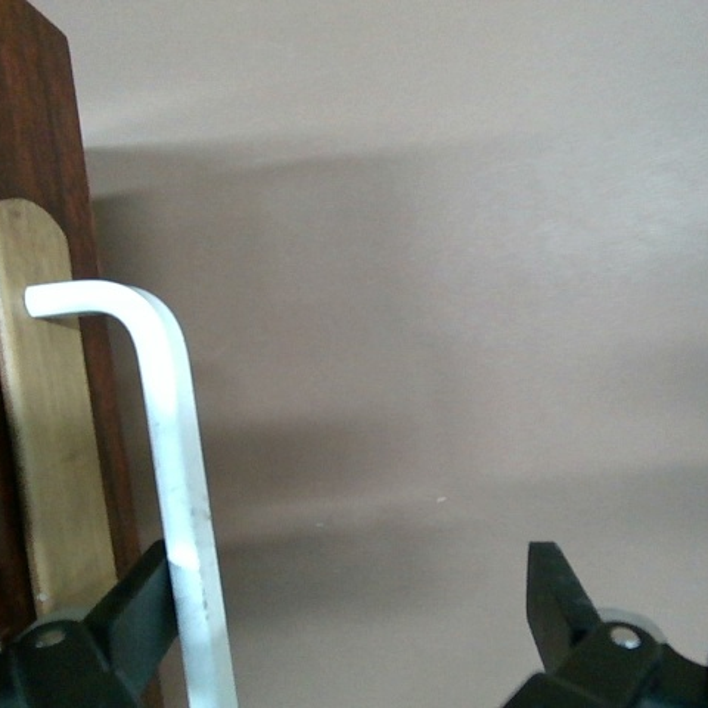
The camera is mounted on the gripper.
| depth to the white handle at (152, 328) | 5.3 in |
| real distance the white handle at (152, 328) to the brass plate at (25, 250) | 1.7 in |
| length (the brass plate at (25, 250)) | 4.1 in |
